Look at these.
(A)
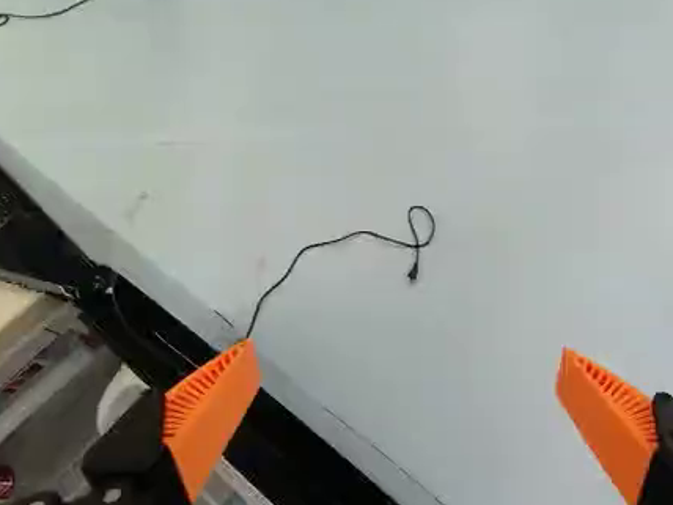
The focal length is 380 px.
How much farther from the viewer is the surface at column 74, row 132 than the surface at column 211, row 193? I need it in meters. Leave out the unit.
0.24
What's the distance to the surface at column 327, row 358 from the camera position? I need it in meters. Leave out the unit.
1.09
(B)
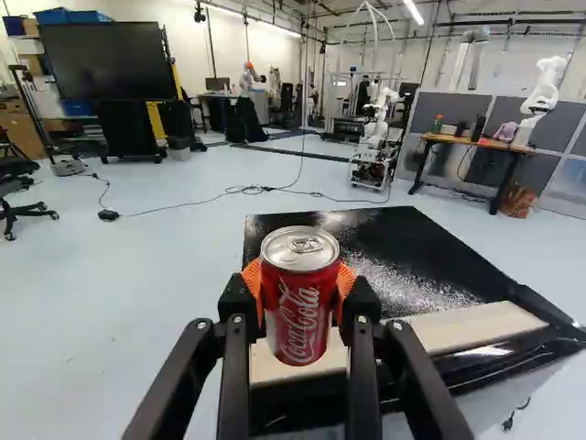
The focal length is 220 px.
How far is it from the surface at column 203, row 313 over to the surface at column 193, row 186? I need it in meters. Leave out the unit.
2.12
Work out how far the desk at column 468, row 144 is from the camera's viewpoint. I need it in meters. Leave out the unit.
2.33
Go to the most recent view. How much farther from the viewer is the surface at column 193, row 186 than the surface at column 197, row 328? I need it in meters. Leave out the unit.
2.74
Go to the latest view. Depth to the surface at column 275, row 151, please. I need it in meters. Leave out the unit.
4.71
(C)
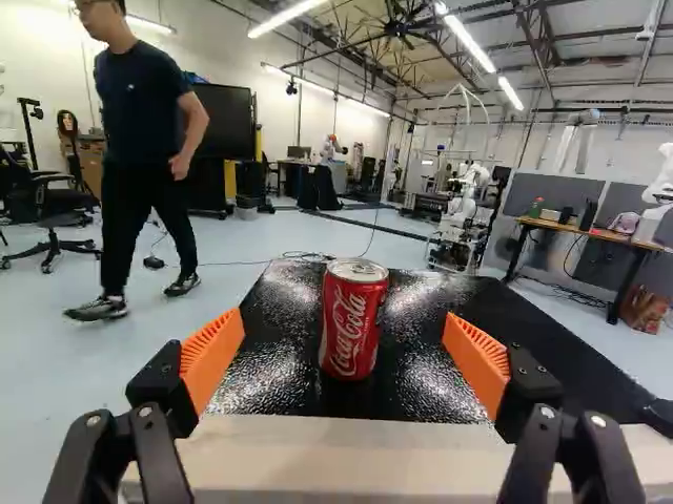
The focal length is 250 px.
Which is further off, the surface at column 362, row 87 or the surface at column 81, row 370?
surface at column 362, row 87
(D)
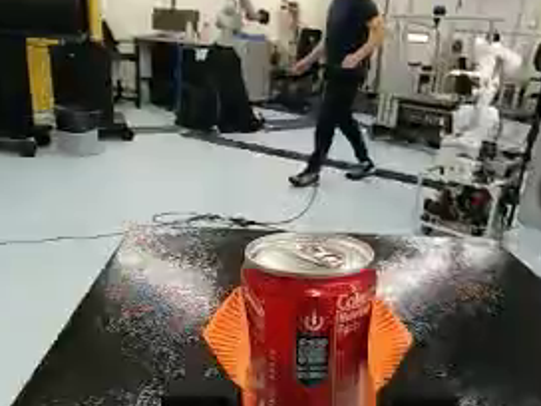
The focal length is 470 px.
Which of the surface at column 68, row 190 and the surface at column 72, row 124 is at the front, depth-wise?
surface at column 68, row 190
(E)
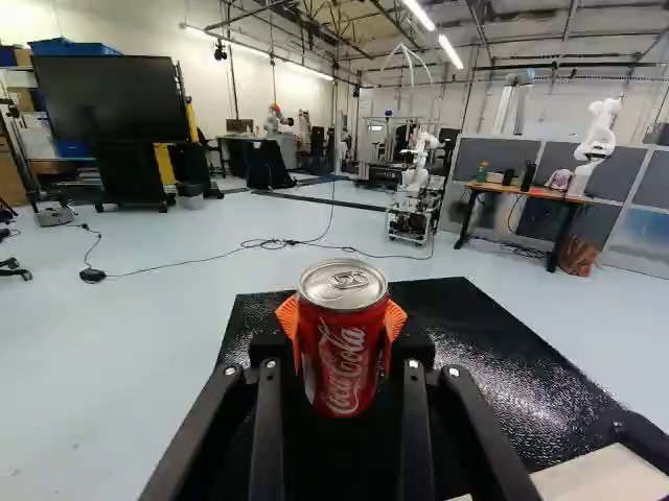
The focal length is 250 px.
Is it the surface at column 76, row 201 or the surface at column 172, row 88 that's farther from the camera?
surface at column 76, row 201
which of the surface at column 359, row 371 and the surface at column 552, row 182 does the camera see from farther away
surface at column 552, row 182
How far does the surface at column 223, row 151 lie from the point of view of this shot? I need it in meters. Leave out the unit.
6.66
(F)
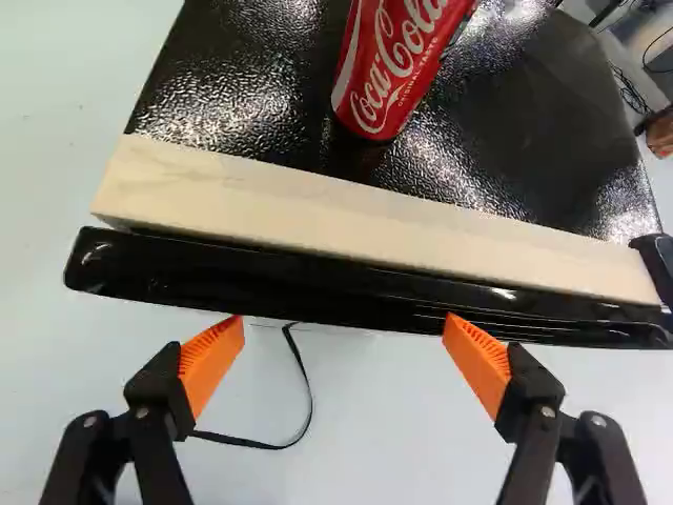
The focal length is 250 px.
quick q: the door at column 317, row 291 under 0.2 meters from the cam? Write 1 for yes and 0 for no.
1
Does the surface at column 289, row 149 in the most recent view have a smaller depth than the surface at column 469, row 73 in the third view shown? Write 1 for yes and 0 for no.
1
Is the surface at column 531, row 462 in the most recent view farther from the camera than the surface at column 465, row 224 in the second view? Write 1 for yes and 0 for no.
0
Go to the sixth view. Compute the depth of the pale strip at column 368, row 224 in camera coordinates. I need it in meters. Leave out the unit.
0.17
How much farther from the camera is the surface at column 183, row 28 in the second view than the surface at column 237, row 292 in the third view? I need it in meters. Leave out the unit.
3.14
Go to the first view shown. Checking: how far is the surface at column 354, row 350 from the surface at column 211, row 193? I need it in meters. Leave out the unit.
0.77
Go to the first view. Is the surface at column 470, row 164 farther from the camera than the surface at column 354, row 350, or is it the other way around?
surface at column 470, row 164
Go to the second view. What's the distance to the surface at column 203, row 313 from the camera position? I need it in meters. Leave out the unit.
1.21
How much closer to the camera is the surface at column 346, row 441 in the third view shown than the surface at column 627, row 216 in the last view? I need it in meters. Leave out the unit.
0.05
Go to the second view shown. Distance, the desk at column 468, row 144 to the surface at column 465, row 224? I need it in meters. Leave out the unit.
0.87
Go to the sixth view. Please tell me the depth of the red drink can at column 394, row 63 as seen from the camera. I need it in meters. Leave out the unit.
0.16
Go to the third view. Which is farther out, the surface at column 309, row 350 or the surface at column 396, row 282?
surface at column 396, row 282
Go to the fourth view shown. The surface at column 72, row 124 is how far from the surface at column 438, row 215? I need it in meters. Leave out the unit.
3.10
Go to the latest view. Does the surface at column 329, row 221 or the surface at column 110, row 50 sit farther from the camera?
surface at column 110, row 50
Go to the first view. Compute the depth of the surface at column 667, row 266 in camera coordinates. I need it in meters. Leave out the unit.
1.03
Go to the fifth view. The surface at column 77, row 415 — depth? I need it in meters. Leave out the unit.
0.97
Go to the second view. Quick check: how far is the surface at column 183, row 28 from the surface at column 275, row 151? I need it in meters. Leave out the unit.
3.84
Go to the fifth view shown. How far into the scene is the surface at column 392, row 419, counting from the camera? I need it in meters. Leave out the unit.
0.28
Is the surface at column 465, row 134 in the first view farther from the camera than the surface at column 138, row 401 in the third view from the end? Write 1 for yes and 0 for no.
1
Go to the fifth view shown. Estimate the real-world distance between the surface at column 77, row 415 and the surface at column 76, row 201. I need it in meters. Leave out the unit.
4.71
